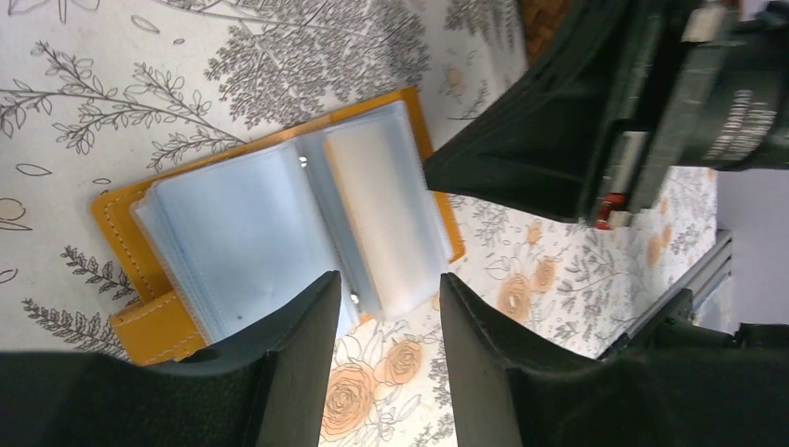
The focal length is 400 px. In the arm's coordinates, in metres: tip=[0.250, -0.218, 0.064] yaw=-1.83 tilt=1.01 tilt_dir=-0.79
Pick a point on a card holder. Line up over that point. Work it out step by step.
Card holder: pixel (163, 331)
Where the gripper would land: (331, 264)
Offset right in the image: about -0.067 m
Offset up in the image: about -0.020 m
Image right, in the arm's axes = (cos(yaw), sin(yaw)) = (cos(-1.83), sin(-1.83)) = (-0.256, -0.967)
Image up, in the arm's axes = (-sin(yaw), cos(yaw)) = (0.967, -0.256)
Move = offset right * image right + offset up * image up = -0.067 * (-0.256, -0.967) + (-0.020) * (0.967, -0.256) = (-0.002, 0.070) m
Goal = tip + move = (0.250, -0.218) + (-0.002, 0.070) = (0.248, -0.148) m
Length of the move = sqrt((-0.002)^2 + 0.070^2) = 0.070 m
Already lined up (within 0.02 m)? 0.070 >= 0.02, so no
